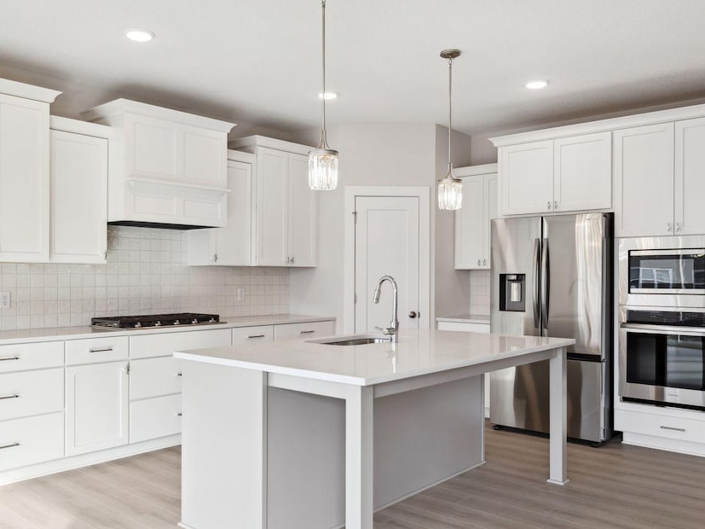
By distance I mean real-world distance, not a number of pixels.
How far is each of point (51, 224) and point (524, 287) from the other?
11.4 feet

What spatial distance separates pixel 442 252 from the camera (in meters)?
5.71

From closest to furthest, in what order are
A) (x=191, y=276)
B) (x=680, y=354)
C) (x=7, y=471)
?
(x=7, y=471), (x=680, y=354), (x=191, y=276)

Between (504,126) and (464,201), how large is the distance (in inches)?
30.9

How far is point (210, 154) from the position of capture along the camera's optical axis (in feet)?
15.6

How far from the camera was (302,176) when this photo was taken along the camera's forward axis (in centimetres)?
569

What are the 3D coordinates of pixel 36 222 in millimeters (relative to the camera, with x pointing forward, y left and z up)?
(3825, 1981, 264)

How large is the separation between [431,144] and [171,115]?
2.32 m

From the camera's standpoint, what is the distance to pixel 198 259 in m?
5.05

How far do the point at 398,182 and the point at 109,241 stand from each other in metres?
2.53

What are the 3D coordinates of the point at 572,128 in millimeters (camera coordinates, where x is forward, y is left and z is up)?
(4853, -1671, 1034)

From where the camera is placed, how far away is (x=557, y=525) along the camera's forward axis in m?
3.08

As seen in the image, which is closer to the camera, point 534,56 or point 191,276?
point 534,56

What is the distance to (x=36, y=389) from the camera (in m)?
3.60

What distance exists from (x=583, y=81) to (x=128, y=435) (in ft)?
13.1

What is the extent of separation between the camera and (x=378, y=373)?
2.36 metres

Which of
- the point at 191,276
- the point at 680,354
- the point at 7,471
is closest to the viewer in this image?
the point at 7,471

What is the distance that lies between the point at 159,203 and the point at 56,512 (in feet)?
7.13

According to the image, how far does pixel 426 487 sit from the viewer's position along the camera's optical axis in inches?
142

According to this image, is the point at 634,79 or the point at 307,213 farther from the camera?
the point at 307,213

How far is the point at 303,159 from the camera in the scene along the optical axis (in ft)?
18.8

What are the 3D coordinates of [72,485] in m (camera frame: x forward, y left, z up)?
(3.52, 1.62, -1.27)

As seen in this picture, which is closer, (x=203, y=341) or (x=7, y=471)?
(x=7, y=471)
